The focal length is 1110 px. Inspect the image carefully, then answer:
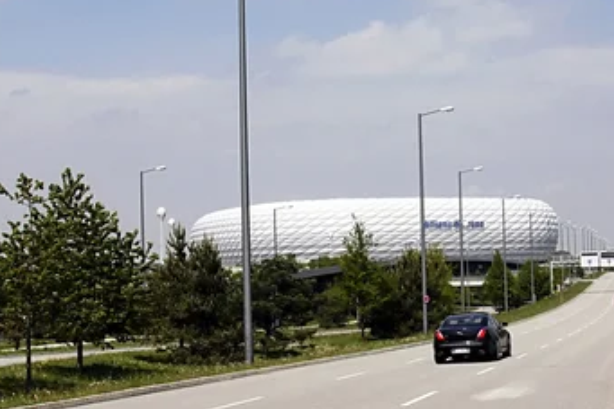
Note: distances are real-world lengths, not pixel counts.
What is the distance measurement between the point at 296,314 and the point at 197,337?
2357 cm

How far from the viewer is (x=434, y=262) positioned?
79212 millimetres

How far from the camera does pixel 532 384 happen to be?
72.8 feet

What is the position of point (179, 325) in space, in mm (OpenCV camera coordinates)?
(-5518, 5227, 48225)

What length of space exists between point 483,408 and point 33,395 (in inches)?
370

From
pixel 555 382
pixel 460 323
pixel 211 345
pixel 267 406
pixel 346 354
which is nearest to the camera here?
pixel 267 406

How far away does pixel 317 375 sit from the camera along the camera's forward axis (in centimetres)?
2726

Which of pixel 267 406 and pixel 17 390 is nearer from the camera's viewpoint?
pixel 267 406

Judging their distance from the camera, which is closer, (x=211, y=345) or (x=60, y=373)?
(x=60, y=373)

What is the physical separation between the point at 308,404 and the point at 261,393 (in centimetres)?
297

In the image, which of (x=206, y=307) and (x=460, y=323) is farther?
(x=206, y=307)

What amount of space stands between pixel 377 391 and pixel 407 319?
4292cm

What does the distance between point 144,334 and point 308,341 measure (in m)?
21.6

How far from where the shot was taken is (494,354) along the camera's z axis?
3201 cm

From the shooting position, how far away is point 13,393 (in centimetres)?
3150

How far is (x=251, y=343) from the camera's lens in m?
30.9

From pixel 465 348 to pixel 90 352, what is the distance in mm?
27267

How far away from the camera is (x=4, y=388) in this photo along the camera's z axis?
32.4 metres

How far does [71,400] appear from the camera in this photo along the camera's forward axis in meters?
20.5

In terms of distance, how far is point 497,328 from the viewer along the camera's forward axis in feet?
108

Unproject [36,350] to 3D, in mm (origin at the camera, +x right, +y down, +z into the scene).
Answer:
(-13158, 7133, 54768)

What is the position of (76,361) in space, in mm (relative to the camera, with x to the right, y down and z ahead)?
(-8953, 6106, 43570)

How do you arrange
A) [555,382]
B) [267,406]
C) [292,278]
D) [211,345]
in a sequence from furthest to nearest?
1. [292,278]
2. [211,345]
3. [555,382]
4. [267,406]
